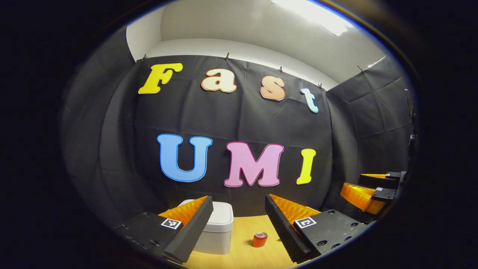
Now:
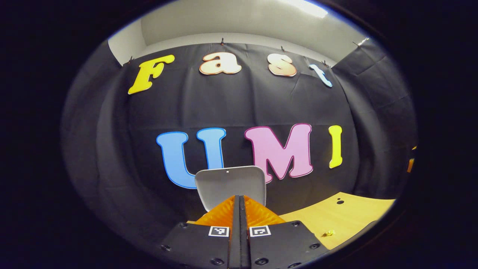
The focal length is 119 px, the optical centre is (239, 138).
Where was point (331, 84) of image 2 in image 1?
[317, 110]
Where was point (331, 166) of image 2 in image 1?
[298, 182]
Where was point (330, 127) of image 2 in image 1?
[303, 150]
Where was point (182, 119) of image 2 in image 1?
[180, 125]
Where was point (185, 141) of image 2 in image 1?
[180, 143]
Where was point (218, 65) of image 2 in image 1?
[217, 82]
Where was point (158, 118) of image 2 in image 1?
[160, 121]
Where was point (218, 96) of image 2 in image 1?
[212, 111]
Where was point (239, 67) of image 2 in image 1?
[235, 87]
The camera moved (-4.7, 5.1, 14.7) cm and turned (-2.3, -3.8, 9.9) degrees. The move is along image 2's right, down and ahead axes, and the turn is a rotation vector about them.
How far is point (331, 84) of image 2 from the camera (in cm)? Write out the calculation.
Match in image 1: (317, 110)
Lens distortion: too large to triangulate
Depth ≈ 60.9 cm
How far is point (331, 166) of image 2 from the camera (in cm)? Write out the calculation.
Match in image 1: (298, 182)
Lens distortion: too large to triangulate
Depth ≈ 56.0 cm
